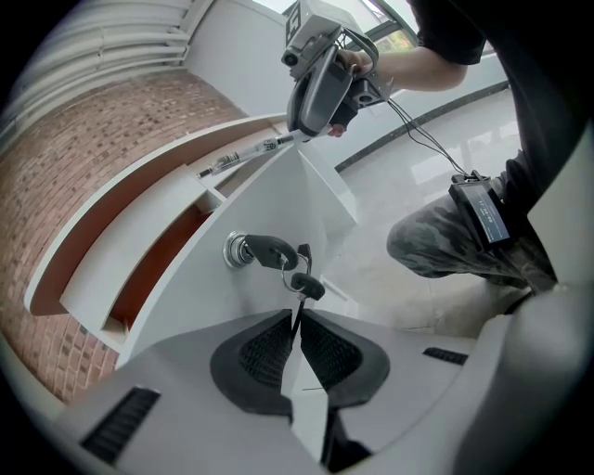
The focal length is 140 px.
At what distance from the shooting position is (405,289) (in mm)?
422

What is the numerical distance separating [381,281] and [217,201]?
631mm

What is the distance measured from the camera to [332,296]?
0.445 meters

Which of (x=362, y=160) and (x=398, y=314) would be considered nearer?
(x=398, y=314)

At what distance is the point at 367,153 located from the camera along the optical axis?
1.470m

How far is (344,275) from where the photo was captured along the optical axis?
0.665 m

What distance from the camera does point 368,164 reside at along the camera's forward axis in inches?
51.16

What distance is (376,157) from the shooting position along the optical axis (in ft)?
4.209

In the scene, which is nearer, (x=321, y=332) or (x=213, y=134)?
(x=321, y=332)

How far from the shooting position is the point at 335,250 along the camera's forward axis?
83.2 centimetres

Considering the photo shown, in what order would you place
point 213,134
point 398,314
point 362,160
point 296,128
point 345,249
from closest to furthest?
point 296,128 < point 213,134 < point 398,314 < point 345,249 < point 362,160

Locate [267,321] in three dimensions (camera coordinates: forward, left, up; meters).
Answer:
(0.084, 0.019, -0.056)

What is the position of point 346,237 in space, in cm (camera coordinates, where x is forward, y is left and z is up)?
(84.1, -31.3, 0.1)

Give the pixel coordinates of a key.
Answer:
(264, 248)

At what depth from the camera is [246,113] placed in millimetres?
1403

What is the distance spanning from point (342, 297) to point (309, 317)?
451 millimetres

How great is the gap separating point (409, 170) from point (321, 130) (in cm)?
111.3

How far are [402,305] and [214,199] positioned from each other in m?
0.652
